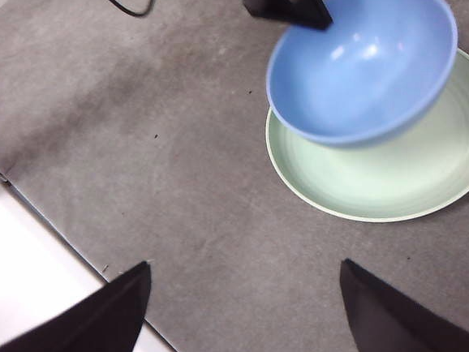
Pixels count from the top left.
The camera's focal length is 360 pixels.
which way to nudge the arm for the blue bowl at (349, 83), left or right Answer: Right
How far left or right of the fingertips is the green plate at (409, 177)? [centimetres] Answer: Right by 14.4 cm
How far should I advance the hand so its fingertips are level with the green plate? [centimetres] Answer: ~19.9 cm
Estimate how much forward motion is left before the fingertips come level with the blue bowl. [centimetres] Answer: ~21.9 cm
